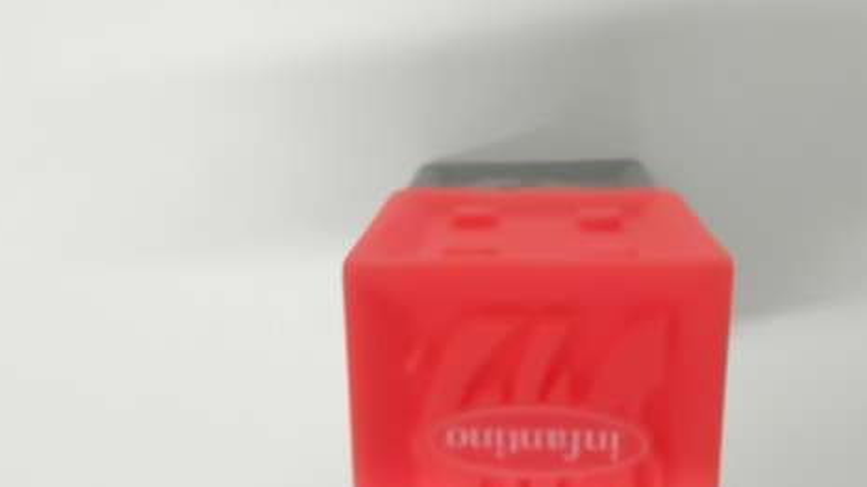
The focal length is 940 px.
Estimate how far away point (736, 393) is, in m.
0.247
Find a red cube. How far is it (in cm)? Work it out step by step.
Pixel: (540, 324)
Edge pixels: (351, 379), (723, 379)
Apparent span = 723 - 351 = 372 px
Real span ≈ 5.3 cm
Depth = focal length · real span / apparent span = 940 · 5.3 / 372 = 13.4 cm
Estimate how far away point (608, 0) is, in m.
0.220
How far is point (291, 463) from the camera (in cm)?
25.6
